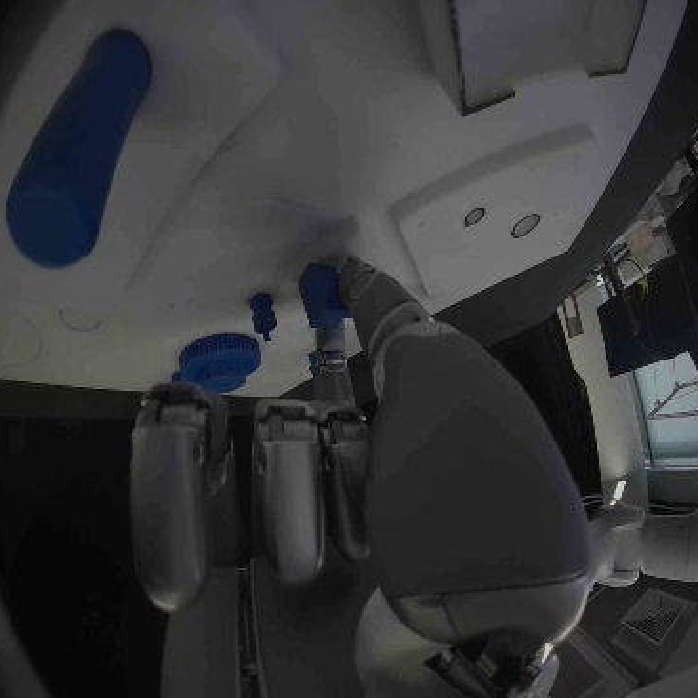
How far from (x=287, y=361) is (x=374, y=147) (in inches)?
7.49

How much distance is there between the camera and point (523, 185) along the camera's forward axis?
107mm

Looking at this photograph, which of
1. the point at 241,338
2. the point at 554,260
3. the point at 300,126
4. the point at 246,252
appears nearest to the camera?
the point at 300,126

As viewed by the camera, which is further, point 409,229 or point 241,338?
point 241,338

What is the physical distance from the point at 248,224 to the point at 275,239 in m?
0.016

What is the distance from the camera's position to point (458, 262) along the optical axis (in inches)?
6.54

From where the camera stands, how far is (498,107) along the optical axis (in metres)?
0.077

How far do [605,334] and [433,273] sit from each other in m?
1.567

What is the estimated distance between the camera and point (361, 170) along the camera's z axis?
0.097m

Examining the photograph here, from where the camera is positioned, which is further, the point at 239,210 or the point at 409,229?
the point at 409,229

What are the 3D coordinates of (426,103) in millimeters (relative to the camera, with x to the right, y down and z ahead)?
(25, -72, 75)

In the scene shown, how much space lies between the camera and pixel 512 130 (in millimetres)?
86

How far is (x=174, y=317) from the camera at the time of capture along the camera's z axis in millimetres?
131

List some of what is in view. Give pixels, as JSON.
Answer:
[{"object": "blue cylinder", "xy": [75, 151]}]

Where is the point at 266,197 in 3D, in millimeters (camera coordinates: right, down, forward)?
(-34, -48, 94)

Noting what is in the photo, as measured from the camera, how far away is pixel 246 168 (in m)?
0.081

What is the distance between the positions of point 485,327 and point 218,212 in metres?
0.404

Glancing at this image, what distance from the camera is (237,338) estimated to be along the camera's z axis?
17.2 centimetres
